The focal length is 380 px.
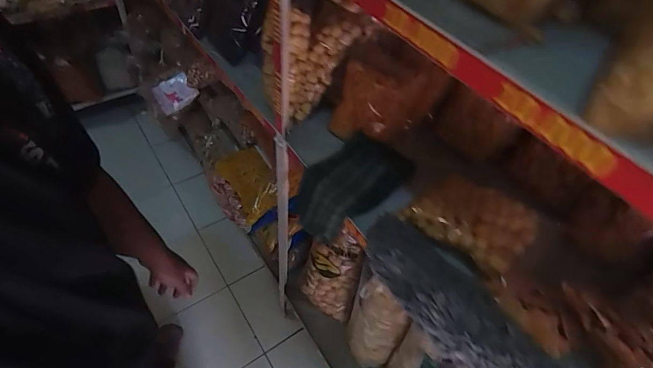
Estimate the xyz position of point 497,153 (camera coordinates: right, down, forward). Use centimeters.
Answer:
(32.2, -5.7, 71.4)

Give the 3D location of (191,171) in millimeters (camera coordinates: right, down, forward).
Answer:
(-619, -55, 1739)

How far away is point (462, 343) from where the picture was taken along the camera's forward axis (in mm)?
458

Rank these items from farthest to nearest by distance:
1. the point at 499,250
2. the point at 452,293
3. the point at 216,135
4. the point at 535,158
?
the point at 216,135 → the point at 535,158 → the point at 499,250 → the point at 452,293

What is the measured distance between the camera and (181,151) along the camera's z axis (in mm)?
1795

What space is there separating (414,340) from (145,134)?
5.098ft

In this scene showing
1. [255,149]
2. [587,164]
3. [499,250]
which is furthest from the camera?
[255,149]

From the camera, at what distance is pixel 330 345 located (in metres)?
1.172

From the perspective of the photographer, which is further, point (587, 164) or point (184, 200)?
point (184, 200)

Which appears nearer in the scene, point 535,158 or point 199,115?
point 535,158

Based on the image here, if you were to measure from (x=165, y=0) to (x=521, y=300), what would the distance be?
1054 millimetres

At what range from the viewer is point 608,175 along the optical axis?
0.844 ft

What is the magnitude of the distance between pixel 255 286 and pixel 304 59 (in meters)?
1.006

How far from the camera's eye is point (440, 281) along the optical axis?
48.3 centimetres

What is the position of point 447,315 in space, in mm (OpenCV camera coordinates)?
(149, 161, 467)

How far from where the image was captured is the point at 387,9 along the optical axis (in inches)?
14.13

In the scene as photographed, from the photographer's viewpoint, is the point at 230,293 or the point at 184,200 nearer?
the point at 230,293

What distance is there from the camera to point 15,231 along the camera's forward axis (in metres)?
0.222

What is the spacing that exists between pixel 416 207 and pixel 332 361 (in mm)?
755

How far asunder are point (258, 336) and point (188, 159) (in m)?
0.870

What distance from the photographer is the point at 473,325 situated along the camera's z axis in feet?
1.481

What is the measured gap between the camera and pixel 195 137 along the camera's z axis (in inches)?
60.61

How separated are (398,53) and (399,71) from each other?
40mm
